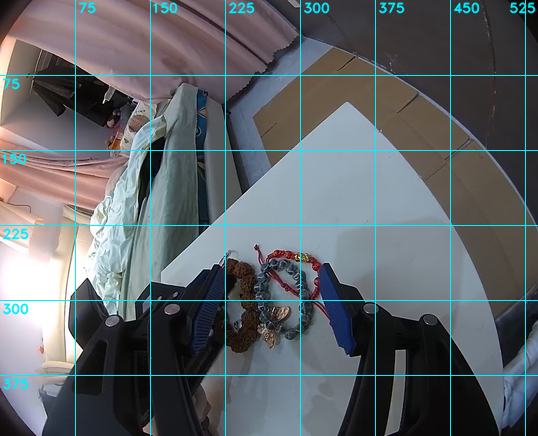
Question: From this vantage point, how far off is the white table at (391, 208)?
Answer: 13.7cm.

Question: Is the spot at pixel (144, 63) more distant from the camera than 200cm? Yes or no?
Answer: No.

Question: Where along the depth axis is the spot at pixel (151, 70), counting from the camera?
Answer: 102.1cm.

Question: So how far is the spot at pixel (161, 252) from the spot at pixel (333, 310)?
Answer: 47.3cm.

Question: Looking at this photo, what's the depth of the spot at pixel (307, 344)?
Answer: 15.4cm.

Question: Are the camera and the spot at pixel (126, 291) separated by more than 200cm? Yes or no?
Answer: No.

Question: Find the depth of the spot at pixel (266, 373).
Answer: 17.0cm.

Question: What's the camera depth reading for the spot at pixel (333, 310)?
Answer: 9.2cm.

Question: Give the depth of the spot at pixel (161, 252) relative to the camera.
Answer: 46.5cm.

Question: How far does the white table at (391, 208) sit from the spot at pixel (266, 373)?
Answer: 18.8cm.

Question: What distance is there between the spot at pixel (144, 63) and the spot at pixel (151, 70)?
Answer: 7.8cm.

